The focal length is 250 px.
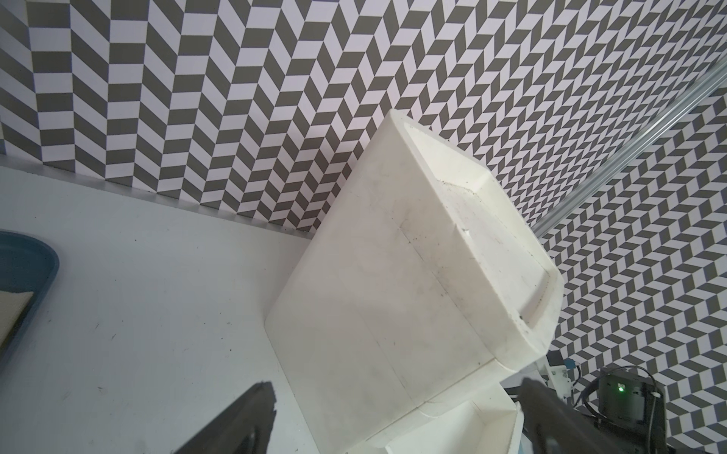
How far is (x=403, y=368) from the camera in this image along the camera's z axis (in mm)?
193

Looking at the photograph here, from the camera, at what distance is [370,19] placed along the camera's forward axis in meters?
0.316

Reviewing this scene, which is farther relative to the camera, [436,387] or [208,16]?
[208,16]

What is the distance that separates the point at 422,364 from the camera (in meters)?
0.183

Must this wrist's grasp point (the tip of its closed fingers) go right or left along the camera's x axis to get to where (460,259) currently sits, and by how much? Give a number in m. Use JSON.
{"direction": "right", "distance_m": 0.048}

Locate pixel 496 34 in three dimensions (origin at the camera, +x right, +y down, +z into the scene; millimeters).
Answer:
(166, -291, 378)

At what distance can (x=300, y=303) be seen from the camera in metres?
0.265

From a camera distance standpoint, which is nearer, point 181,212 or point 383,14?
point 383,14

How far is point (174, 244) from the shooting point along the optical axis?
0.323m

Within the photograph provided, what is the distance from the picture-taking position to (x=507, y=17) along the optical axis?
36.6 centimetres

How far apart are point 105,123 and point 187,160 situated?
7.9 centimetres

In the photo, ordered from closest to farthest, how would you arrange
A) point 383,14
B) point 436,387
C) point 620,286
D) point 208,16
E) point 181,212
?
point 436,387 → point 208,16 → point 383,14 → point 181,212 → point 620,286

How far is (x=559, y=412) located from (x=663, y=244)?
809 millimetres

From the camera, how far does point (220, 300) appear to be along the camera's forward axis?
1.026 feet

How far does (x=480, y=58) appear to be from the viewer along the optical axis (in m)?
0.393

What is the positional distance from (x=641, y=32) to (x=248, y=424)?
0.747 metres

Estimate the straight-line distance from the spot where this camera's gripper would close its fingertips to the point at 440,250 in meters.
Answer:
0.095

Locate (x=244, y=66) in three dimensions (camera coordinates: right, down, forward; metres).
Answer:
(-0.168, -0.199, 0.304)

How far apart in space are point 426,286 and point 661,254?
29.76 inches

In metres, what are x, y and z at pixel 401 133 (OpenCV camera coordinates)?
(0.012, -0.074, 0.182)

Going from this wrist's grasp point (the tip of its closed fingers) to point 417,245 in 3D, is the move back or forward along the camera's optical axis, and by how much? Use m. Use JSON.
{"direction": "forward", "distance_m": 0.083}

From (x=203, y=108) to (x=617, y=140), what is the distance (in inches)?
35.06

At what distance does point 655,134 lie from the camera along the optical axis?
63.3 centimetres

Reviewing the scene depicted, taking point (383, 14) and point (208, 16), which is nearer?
point (208, 16)

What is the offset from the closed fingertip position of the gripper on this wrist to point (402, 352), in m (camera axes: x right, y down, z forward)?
(0.014, 0.027, 0.097)

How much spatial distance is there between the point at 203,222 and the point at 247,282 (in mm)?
109

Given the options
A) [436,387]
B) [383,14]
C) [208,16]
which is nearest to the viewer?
[436,387]
